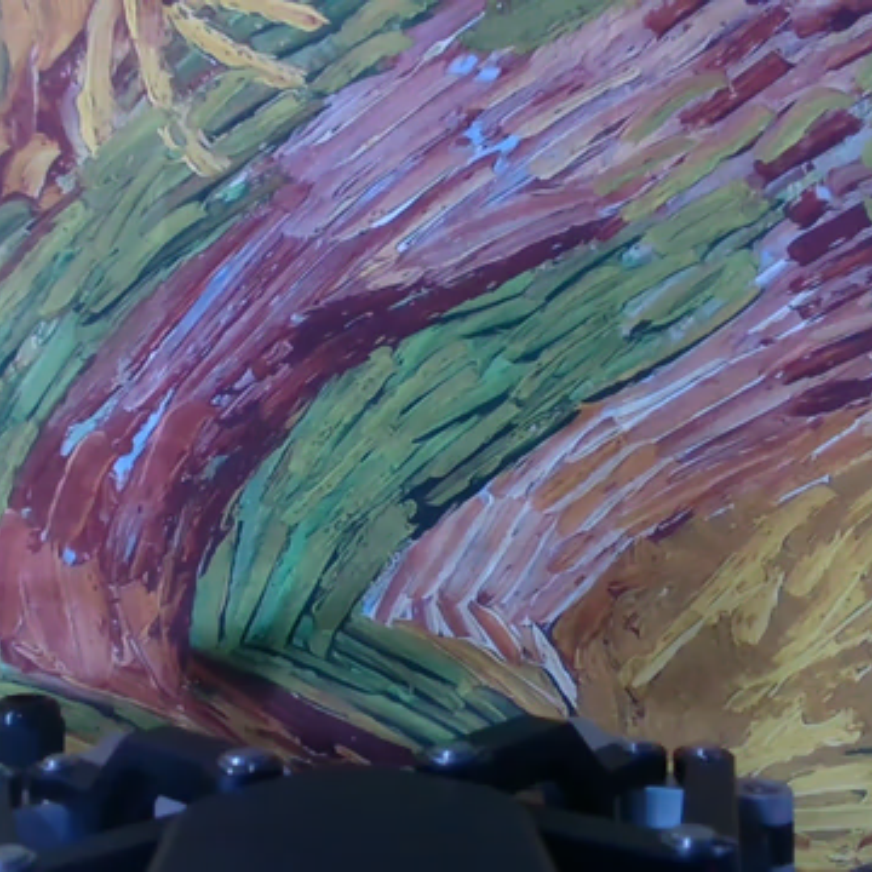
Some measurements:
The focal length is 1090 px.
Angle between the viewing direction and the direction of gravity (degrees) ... 4 deg
